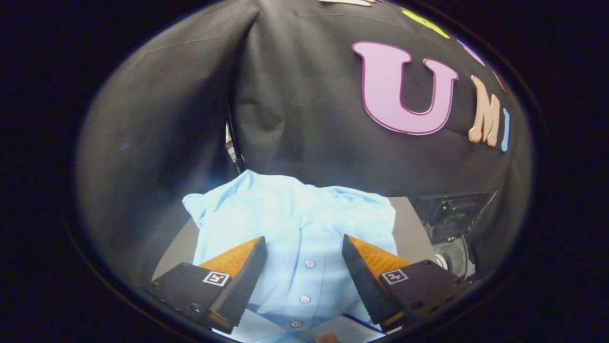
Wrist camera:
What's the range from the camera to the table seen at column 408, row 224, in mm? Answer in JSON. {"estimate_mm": 207}
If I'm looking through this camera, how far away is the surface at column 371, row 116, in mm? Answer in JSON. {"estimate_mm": 342}
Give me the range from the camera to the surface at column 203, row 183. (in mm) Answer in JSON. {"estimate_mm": 294}
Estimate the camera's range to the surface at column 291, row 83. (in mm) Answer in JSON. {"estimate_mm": 307}
